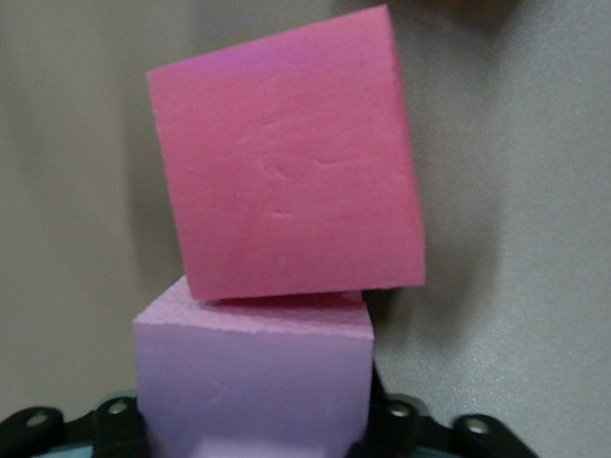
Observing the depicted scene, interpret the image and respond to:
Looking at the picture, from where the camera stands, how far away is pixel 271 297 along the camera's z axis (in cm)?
11.4

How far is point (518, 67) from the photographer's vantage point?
13.0cm

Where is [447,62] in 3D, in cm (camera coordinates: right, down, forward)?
(4.7, -5.5, 13.5)

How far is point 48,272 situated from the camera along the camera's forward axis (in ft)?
0.63

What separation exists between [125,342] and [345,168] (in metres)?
0.15

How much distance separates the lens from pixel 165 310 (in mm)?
108

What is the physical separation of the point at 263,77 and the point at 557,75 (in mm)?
97

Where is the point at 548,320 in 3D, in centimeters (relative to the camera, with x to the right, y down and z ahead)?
(8.3, 3.1, 14.0)

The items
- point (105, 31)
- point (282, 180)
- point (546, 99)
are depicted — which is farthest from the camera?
point (105, 31)

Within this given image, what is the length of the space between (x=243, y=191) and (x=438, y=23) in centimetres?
9.1

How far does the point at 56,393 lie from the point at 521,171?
0.23m

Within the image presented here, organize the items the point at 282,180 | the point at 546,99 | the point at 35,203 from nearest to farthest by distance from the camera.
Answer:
the point at 282,180 < the point at 546,99 < the point at 35,203

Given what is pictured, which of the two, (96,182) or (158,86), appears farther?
(96,182)

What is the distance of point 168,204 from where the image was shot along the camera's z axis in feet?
0.56

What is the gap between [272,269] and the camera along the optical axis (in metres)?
0.10

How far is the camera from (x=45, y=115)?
17.9cm

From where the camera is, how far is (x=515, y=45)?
0.425ft

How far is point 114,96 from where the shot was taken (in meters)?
0.17

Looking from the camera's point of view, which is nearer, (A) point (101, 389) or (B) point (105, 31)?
(B) point (105, 31)

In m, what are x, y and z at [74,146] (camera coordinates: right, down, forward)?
(-0.103, -0.036, 0.178)

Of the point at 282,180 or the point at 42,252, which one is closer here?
the point at 282,180

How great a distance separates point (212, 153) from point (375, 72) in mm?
41

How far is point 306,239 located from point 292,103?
3.1 centimetres
